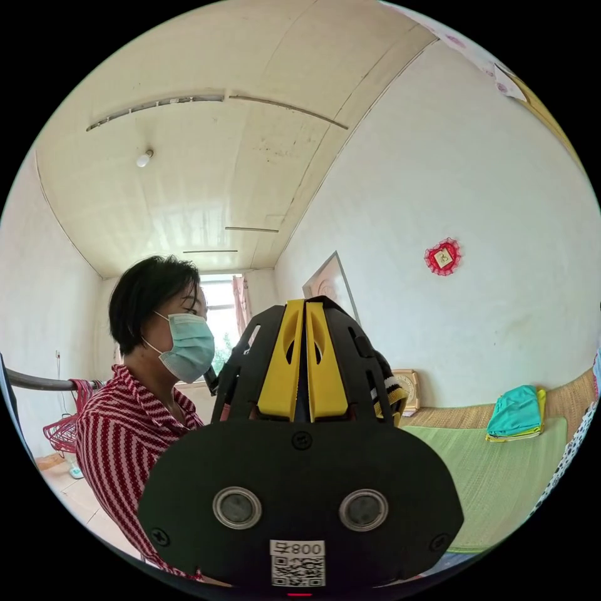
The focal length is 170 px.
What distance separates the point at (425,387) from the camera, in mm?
1020 mm.

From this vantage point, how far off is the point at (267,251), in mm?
3107 mm.

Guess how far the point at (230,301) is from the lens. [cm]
354.7 cm.

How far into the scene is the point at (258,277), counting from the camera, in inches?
139.5 in.

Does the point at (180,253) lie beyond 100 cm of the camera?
Yep.

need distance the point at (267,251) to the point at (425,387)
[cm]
305.2 cm.

